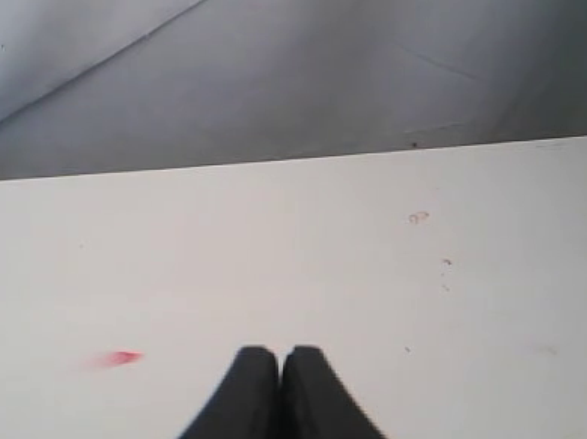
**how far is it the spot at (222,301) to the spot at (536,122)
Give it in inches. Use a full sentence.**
Measured point to point, the spot at (222,301) and the spot at (536,122) are 26.2 inches apart.

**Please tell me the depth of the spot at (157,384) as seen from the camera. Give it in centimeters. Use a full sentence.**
The range from the camera to the spot at (157,384) is 45.4 centimeters.

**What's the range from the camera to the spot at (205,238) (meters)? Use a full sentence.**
The distance from the camera to the spot at (205,238) is 0.608 meters.

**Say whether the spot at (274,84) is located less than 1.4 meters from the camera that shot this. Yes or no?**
yes

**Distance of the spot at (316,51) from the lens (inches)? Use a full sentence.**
In camera coordinates, the spot at (316,51) has a depth of 39.5 inches.

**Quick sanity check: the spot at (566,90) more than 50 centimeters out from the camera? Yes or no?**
yes

